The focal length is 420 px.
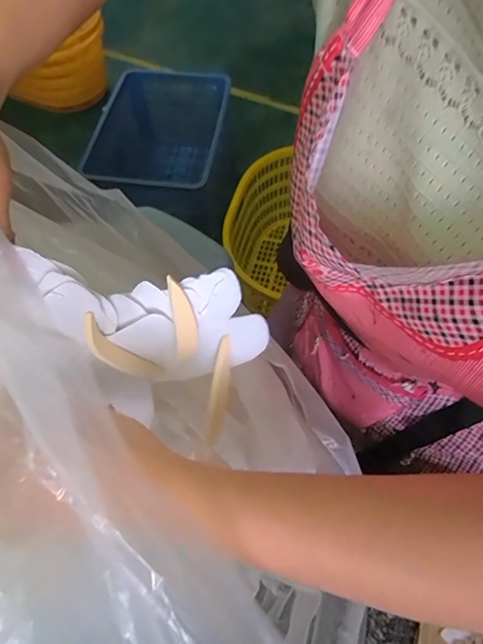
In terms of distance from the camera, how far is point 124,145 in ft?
5.386

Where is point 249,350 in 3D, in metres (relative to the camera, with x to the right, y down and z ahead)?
(0.005, 0.018, 0.261)

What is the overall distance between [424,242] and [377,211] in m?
0.038

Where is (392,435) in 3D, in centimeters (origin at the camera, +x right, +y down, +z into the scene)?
(17.3, 13.0, 48.0)

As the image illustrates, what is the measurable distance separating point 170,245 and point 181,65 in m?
2.179

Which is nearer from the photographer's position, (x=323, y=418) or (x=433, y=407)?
(x=323, y=418)

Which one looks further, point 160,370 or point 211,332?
point 160,370

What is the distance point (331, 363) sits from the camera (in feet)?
1.586

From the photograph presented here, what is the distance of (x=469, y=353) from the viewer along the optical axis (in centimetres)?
21.7

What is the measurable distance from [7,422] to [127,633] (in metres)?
0.095

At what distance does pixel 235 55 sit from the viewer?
87.51 inches

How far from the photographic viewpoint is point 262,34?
226.1cm

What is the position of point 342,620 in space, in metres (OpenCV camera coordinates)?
(0.070, 0.207, 0.290)

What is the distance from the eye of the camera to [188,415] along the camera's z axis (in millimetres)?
333

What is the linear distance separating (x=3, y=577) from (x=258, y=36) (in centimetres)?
267.3

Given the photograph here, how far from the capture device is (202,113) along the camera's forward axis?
1.845m

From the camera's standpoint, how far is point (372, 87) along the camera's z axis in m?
0.211

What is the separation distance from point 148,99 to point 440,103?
1.768m

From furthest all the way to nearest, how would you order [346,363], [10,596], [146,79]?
[146,79] > [346,363] > [10,596]

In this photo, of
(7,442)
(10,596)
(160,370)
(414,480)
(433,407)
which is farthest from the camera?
(433,407)

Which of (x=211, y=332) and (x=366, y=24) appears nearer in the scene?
(x=366, y=24)

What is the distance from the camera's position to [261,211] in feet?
4.883

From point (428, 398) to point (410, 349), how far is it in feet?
0.560
